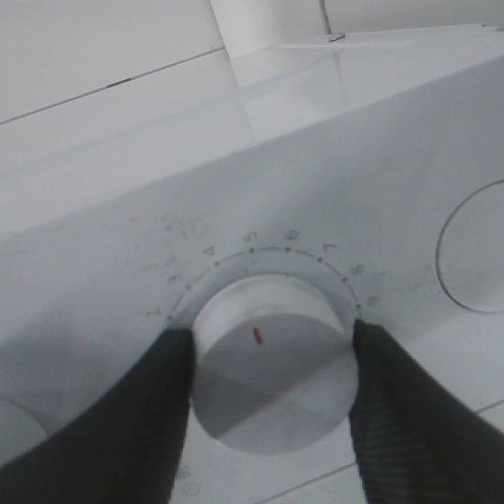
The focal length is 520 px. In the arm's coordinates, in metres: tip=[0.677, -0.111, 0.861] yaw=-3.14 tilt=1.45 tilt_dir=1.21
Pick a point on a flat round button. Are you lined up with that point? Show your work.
Flat round button: pixel (503, 244)
Spot straight below the gripper: (269, 367)
Gap right in the image ~ -0.008 m (measured in the arm's xy plane; from this camera angle, the point appears right of the landing spot)
Gap up in the image ~ -0.011 m (measured in the arm's xy plane; from this camera angle, the point appears above the landing spot)
Image right, in the arm's axes = (cos(yaw), sin(yaw)) = (cos(-3.14), sin(-3.14)) = (-1.000, -0.002)
Image up, in the arm's axes = (-sin(yaw), cos(yaw)) = (0.002, -1.000)
Move = gap right * image right + gap up * image up = -0.008 * (-1.000, -0.002) + (-0.011) * (0.002, -1.000) = (0.008, 0.011) m
Target = tip + move = (0.677, -0.111) + (0.008, 0.011) = (0.685, -0.100) m
Length of the move = sqrt(0.008**2 + 0.011**2) = 0.014 m
Lined up (within 0.02 m)? 0.014 < 0.02, so yes
